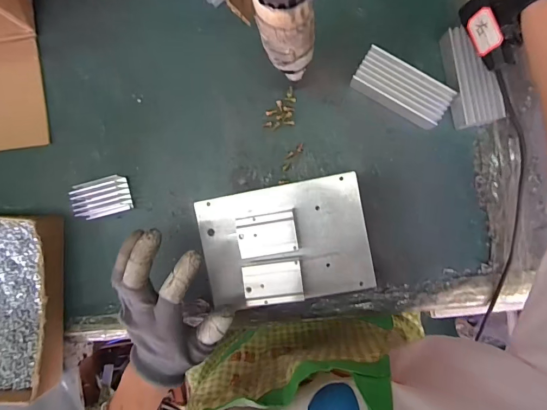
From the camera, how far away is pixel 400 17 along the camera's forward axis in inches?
16.22

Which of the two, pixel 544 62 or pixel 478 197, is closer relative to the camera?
pixel 544 62

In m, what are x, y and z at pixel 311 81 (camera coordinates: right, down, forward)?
(0.043, -0.140, 0.417)

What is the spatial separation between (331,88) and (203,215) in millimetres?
202

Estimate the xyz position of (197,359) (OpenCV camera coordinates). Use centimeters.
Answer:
(-6.9, 14.1, 33.5)

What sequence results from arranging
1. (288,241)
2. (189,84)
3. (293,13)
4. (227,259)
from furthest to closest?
(189,84) → (227,259) → (288,241) → (293,13)

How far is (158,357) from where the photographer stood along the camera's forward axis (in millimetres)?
332

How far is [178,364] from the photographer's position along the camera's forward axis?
0.333 meters

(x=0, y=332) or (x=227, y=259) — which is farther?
(x=0, y=332)

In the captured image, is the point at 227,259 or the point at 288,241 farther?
the point at 227,259

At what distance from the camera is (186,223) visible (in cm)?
44.1

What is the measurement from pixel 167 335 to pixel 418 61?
0.383m

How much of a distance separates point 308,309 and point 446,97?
275mm

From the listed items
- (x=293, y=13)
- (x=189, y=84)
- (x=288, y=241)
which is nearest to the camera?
(x=293, y=13)

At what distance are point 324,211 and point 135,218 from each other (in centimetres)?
22.9

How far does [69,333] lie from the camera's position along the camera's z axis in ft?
1.494

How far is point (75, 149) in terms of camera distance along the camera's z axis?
0.447 meters

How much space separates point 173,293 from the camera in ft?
0.980

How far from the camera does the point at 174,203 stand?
1.441 feet

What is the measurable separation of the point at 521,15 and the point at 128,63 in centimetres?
39.6

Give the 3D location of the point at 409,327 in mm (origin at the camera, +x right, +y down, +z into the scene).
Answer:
(202, 182, 548)

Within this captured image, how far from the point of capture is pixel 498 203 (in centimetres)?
40.3

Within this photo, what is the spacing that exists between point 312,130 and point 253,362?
0.952 ft
